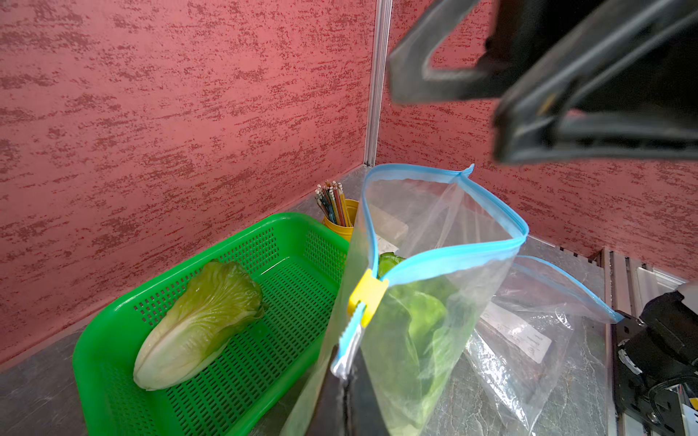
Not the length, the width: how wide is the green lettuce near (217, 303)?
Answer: About 9.4 centimetres
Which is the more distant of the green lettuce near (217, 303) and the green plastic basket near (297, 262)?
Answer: The green plastic basket
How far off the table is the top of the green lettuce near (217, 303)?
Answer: About 6.5 centimetres
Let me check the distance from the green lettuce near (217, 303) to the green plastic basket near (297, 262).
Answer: About 20.1 centimetres
